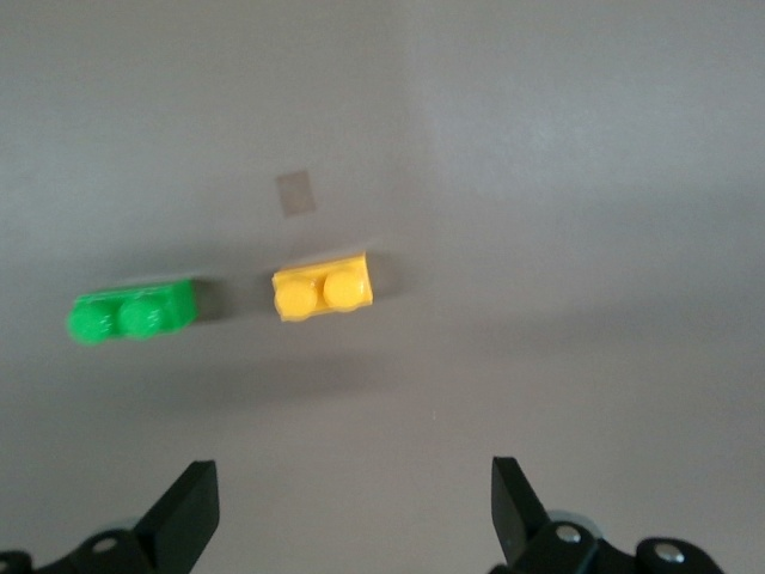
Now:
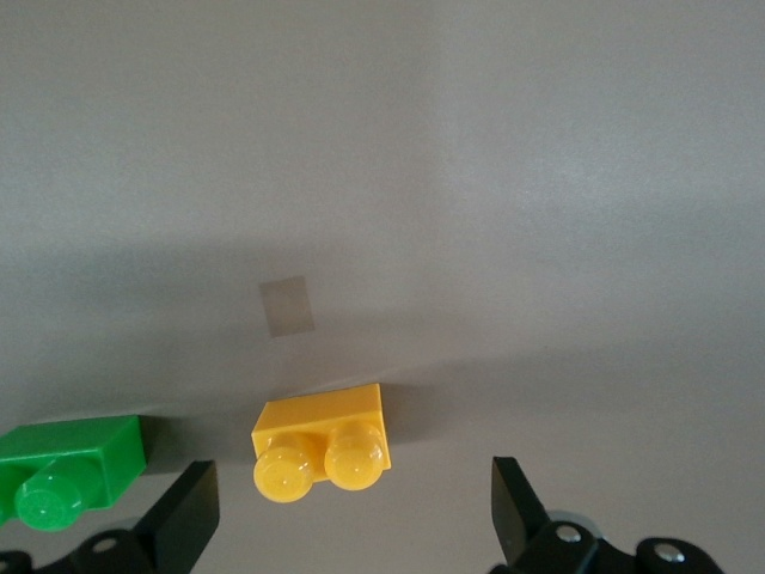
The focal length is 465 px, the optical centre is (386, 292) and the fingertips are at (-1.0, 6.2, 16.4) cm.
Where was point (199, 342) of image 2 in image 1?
[231, 221]
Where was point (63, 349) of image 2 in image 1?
[133, 229]
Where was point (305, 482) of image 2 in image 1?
[311, 302]
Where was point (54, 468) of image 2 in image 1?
[140, 298]
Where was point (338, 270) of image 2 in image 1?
[333, 166]
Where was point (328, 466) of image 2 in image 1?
[326, 293]
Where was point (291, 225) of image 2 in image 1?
[295, 132]
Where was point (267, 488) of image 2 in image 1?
[284, 305]
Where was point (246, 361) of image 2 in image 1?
[267, 235]
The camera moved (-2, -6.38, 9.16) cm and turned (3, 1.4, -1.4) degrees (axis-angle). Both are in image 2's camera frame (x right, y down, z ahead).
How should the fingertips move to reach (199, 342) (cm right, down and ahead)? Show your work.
In image 1: (231, 221)
Lens distortion: small
With the camera's turn undone = (231, 221) rotated by (-3, -1.4, 1.4) degrees = (221, 241)
Shift in y = 241 - 342 = -101 px
Pixels from centre = 241 - 292 = -51 px
Depth = (focal length * move down - pixels from centre * move ahead) / shift = (465 * (-6.38) - (-51) * 9.16) / (-101) = (-2966.7 - (-467.16)) / (-101) = -2499.54 / (-101) = 24.7 cm
Right of the camera = (x - centre x) * depth / focal length = (199 - 386) * 24.7 / 465 = -9.9 cm
Down from the camera = (y - centre y) * depth / focal length = (342 - 292) * 24.7 / 465 = 2.7 cm
From the fingertips = (right, down, depth) - fingertips = (-9.9, 2.7, 24.7) - (-1.0, 6.2, 16.4) = (-8.9, -3.5, 8.3) cm
If I closed now, would that point be between the fingertips? no
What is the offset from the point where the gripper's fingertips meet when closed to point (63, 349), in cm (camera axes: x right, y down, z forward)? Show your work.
In image 1: (133, 229)
Lens distortion: small
With the camera's turn undone = (133, 229) rotated by (-3, -1.4, 1.4) degrees = (121, 247)
Shift in y = 247 - 349 = -102 px
Pixels from centre = 247 - 292 = -45 px
Depth = (focal length * move down - pixels from centre * move ahead) / shift = (465 * (-6.38) - (-45) * 9.16) / (-102) = (-2966.7 - (-412.2)) / (-102) = -2554.5 / (-102) = 25.0 cm
Right of the camera ≈ -17.5 cm
Down from the camera ≈ 3.1 cm
From the fingertips = (right, down, depth) - fingertips = (-17.5, 3.1, 25.0) - (-1.0, 6.2, 16.4) = (-16.5, -3.1, 8.6) cm
If I closed now, would that point be between the fingertips? no
